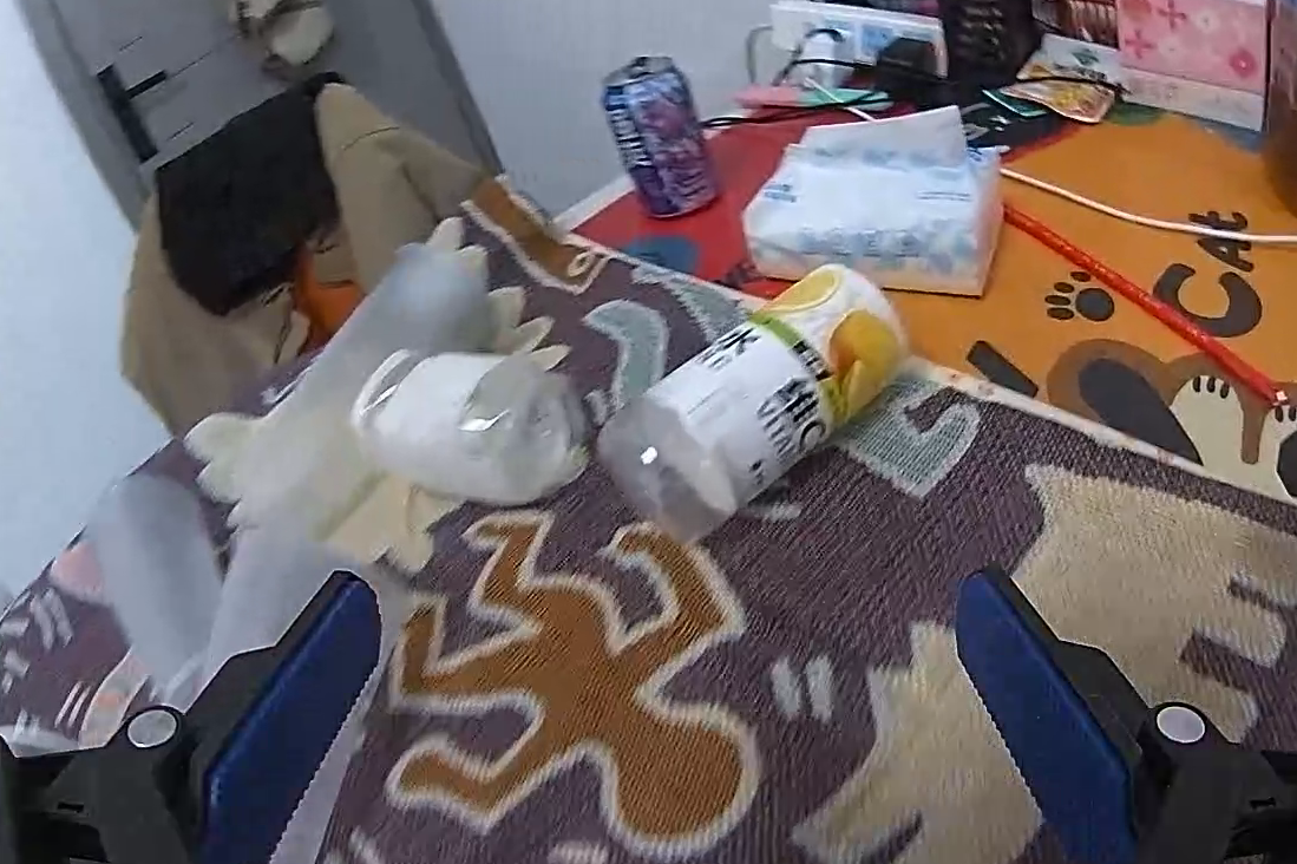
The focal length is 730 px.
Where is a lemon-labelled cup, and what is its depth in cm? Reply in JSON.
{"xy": [772, 397], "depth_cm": 28.4}
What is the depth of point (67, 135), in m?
1.110
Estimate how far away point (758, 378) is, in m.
0.286
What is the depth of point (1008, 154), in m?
0.488
